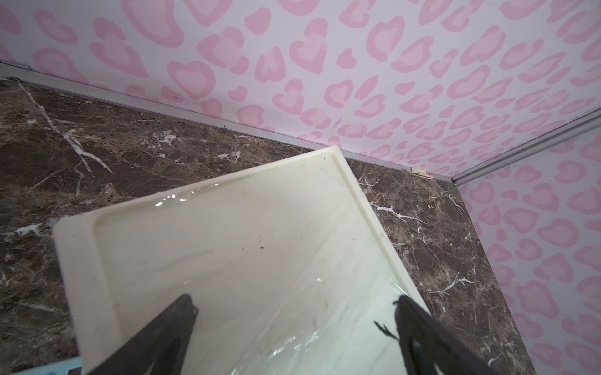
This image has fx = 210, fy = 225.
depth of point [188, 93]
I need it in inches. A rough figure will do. 15 in
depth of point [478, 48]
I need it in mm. 364 mm
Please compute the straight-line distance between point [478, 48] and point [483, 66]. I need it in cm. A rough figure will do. 5 cm
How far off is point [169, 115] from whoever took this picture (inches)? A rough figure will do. 15 in
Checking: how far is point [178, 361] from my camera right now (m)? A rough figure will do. 0.08 m
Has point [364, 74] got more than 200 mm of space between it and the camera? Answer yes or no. yes
